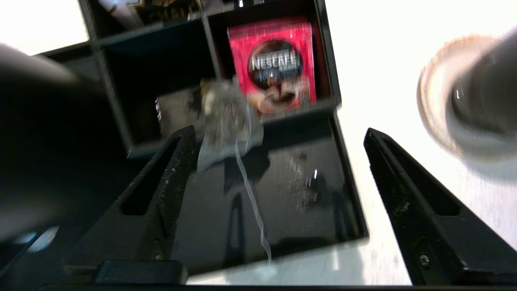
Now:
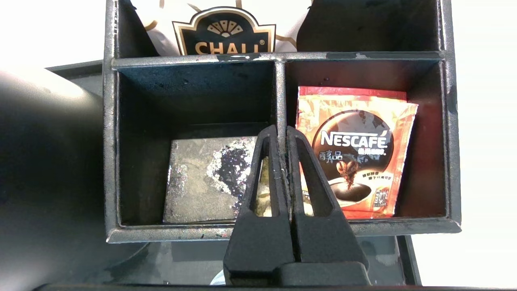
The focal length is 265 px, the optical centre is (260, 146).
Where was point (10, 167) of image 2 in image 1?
[21, 124]
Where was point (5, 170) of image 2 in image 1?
[18, 126]
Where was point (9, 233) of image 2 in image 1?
[30, 174]
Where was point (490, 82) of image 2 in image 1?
[426, 26]
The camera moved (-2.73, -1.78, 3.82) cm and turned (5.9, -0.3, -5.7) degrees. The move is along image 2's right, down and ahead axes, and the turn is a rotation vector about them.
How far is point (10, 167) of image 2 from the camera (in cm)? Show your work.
Same point in image 1: (21, 124)
Lens distortion: small
With the camera's turn undone = (21, 124) rotated by (-5.9, 0.3, 5.7) degrees = (27, 128)
Disparity in y = 128 − 167 = -39 px
Pixels from centre = 128 − 146 = -18 px
Depth = (focal length × move down − pixels from centre × move ahead) / disparity = (265 × (-1.78) − (-18) × 3.82) / (-39) = (-471.7 − (-68.76)) / (-39) = -402.94 / (-39) = 10.3 cm
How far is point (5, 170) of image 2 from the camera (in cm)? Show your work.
Same point in image 1: (18, 126)
Lens distortion: small
With the camera's turn undone = (18, 126) rotated by (-5.9, 0.3, 5.7) degrees = (24, 130)
Disparity in y = 130 − 170 = -40 px
Pixels from centre = 130 − 146 = -16 px
Depth = (focal length × move down − pixels from centre × move ahead) / disparity = (265 × (-1.78) − (-16) × 3.82) / (-40) = (-471.7 − (-61.12)) / (-40) = -410.58 / (-40) = 10.3 cm
